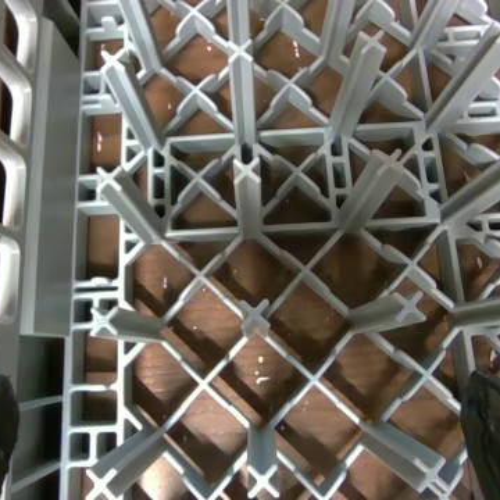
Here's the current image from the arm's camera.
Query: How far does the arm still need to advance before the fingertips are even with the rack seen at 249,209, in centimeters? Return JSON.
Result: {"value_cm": 11.2}
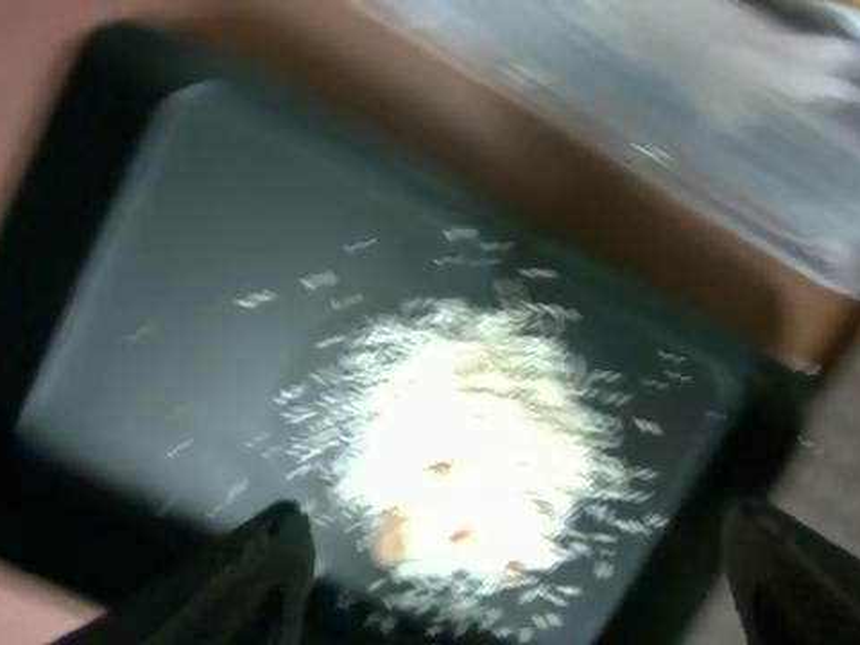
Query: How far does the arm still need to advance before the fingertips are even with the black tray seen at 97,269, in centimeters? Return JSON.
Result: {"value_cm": 13.3}
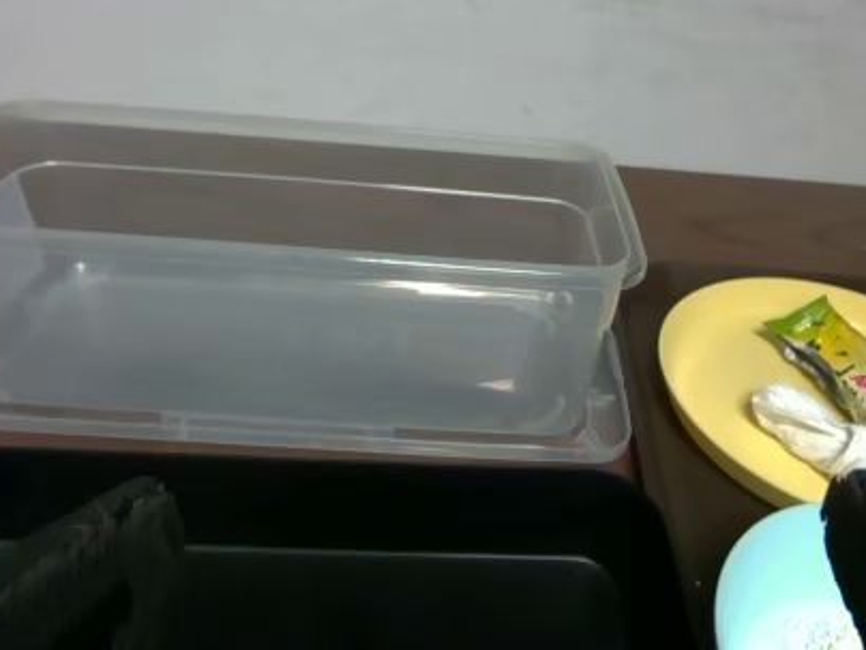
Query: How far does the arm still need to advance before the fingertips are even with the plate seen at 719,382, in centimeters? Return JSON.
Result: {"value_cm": 23.0}
